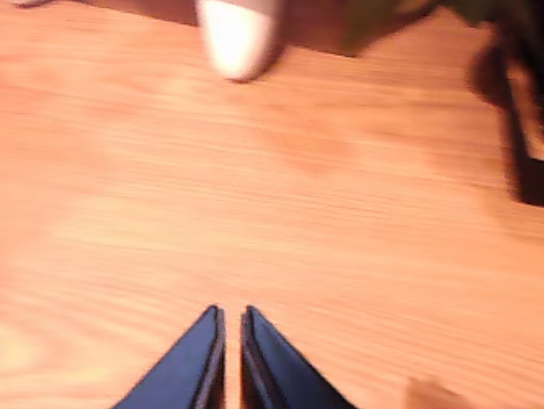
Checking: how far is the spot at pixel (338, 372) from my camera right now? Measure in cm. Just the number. 30.4
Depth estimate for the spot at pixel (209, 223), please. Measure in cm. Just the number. 33.7
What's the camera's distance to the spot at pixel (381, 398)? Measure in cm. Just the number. 29.9
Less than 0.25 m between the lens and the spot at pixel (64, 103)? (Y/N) N
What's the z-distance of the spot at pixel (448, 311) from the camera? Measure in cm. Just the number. 32.1
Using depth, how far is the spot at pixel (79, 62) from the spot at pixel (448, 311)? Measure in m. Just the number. 0.222
